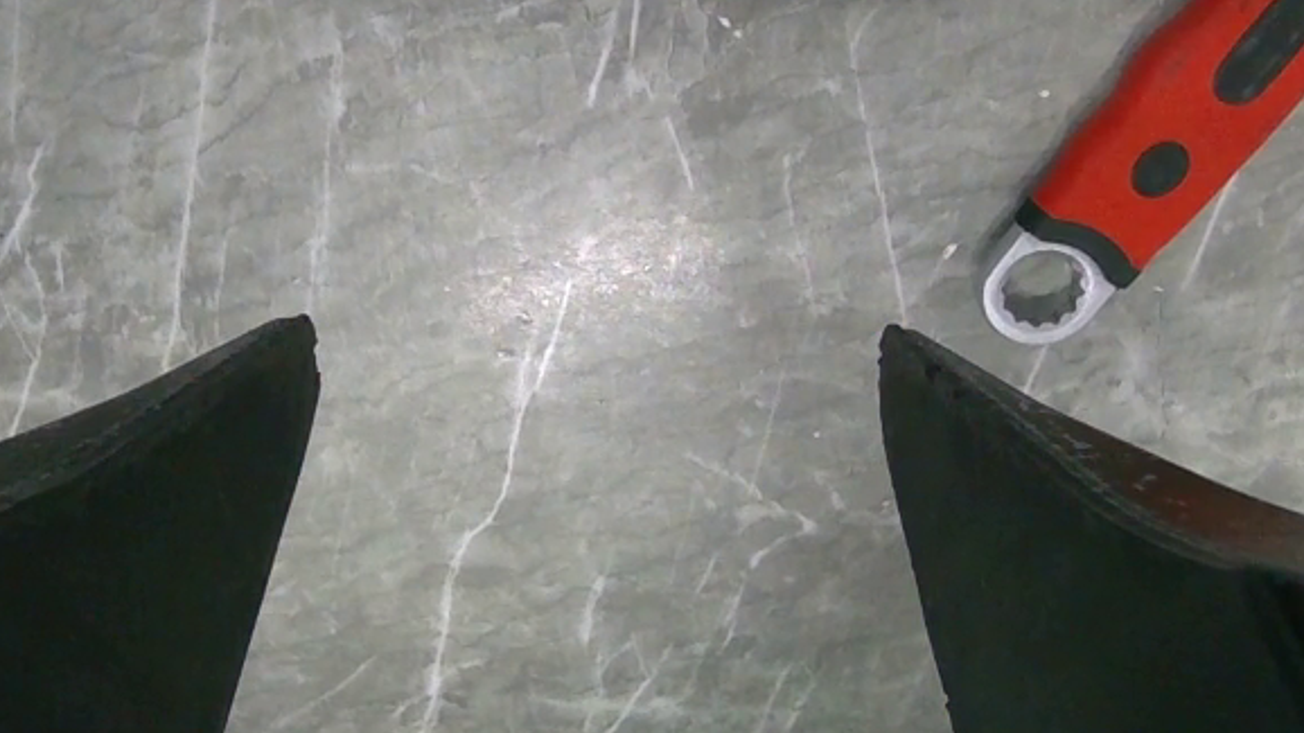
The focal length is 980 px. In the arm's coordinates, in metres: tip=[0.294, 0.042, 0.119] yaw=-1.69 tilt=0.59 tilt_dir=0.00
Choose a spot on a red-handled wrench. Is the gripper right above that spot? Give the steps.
Red-handled wrench: at (1223, 71)
Where the gripper would land: (643, 172)
Error right in the picture ≈ 0.131 m
Error up in the picture ≈ 0.033 m
Picture right, in the arm's axes = (cos(yaw), sin(yaw)) = (cos(-1.69), sin(-1.69)) = (-0.119, -0.993)
Picture up, in the arm's axes = (-sin(yaw), cos(yaw)) = (0.993, -0.119)
Move = error right × picture right + error up × picture up = 0.131 × (-0.119, -0.993) + 0.033 × (0.993, -0.119) = (0.017, -0.134) m
Goal = tip + move = (0.294, 0.042) + (0.017, -0.134) = (0.311, -0.092) m
Distance to move = √(0.017² + (-0.134)²) = 0.135 m
Lined up (within 0.02 m)? 0.135 ≥ 0.02, so no
